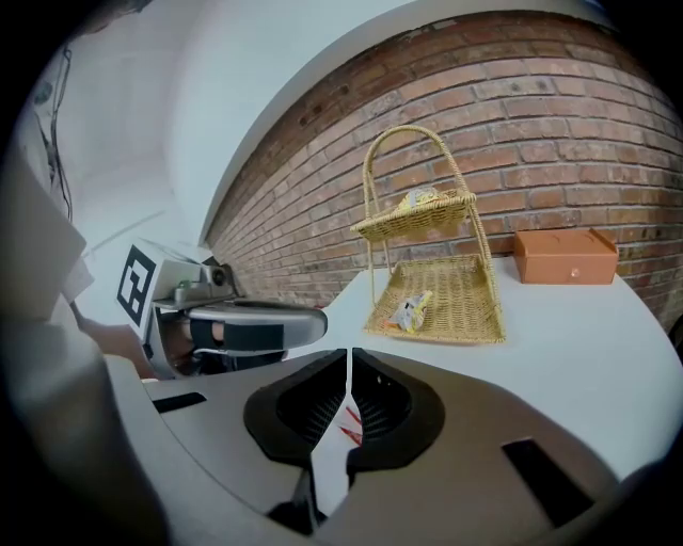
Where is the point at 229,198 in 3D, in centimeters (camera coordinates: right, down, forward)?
(-86.7, -53.4, 96.8)

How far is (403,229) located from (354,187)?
1.268 feet

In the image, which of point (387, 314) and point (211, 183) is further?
point (211, 183)

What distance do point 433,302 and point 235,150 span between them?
901mm

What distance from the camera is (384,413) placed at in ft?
0.220

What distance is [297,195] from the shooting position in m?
0.647

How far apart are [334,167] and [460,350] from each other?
2.008ft

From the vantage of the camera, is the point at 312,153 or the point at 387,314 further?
the point at 312,153

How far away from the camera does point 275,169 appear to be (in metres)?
0.632

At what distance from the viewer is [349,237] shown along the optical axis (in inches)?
24.35

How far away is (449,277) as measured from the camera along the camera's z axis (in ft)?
1.156

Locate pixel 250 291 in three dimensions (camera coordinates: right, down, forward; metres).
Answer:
(-1.103, 0.226, 1.645)

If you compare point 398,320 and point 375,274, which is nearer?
point 398,320

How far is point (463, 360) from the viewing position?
0.194 metres

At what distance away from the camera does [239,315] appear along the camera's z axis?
97mm

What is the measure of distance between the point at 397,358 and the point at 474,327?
0.719 ft

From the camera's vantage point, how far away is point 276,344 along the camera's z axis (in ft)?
0.341

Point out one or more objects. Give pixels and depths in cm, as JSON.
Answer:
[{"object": "basket", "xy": [431, 252], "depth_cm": 47.9}]
